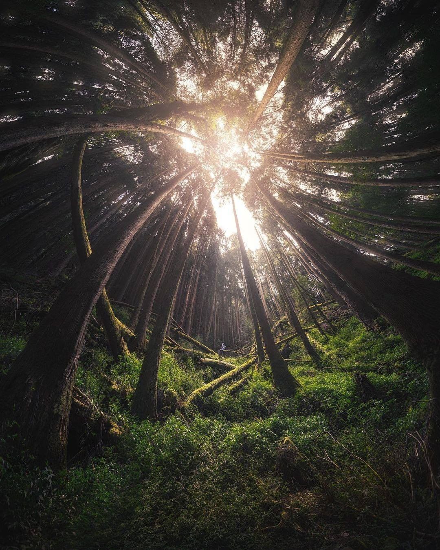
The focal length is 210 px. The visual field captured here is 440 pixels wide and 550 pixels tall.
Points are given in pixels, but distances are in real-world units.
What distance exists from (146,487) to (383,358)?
265 inches

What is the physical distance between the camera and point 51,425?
91.7 inches

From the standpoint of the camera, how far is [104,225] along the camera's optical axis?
10.3 m

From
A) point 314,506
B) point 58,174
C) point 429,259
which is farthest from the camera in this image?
point 58,174

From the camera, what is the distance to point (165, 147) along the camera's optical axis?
8.53 metres

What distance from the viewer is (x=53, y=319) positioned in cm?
293

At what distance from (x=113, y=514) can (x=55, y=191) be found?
11.3m

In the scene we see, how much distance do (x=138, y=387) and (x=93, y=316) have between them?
3436mm

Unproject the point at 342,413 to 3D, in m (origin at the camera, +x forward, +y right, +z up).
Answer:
(4.27, 2.51, -2.85)

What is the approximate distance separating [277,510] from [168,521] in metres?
1.10

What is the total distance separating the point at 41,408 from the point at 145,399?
223 cm

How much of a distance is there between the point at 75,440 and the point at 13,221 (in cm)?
981

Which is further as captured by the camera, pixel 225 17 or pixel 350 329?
pixel 350 329

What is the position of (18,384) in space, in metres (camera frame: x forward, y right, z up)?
(2.35, -2.28, -1.24)

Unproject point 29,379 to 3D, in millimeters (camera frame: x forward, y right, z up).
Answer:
(2395, -2204, -1209)

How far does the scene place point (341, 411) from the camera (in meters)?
4.30

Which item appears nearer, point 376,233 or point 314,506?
point 314,506

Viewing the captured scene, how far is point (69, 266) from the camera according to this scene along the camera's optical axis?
9.22 meters

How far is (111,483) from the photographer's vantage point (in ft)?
8.11

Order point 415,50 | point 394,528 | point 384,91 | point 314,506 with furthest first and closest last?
point 384,91 → point 415,50 → point 314,506 → point 394,528

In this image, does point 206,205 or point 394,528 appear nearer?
point 394,528

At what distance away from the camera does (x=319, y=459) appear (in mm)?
2949

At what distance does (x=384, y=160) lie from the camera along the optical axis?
455 centimetres
